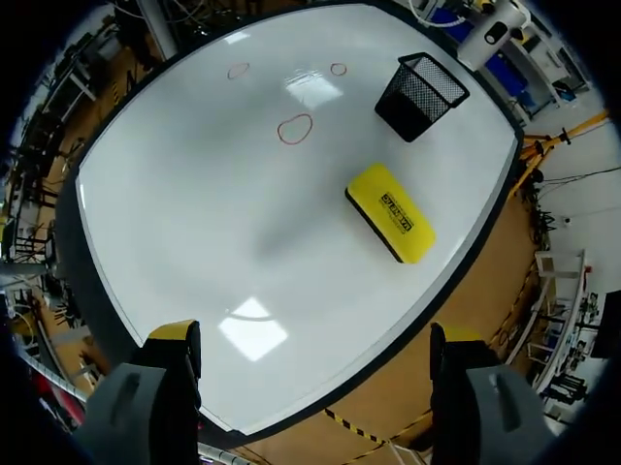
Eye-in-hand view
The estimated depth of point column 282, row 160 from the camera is 21.9cm.
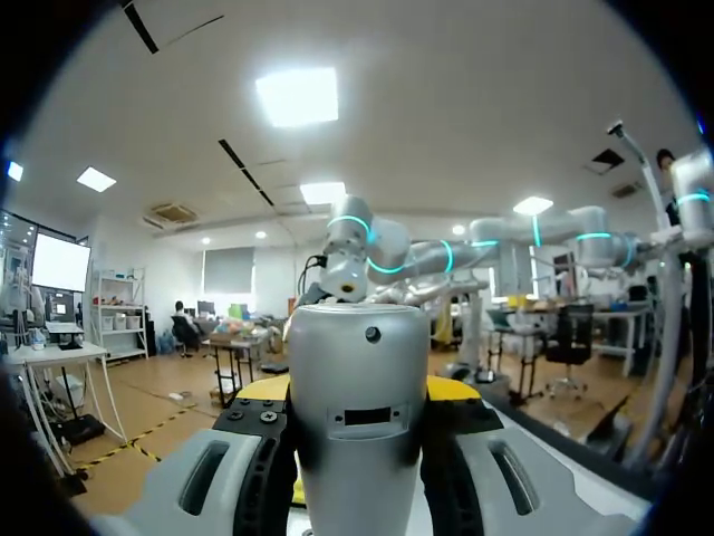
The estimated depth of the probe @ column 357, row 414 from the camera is 6.8cm.
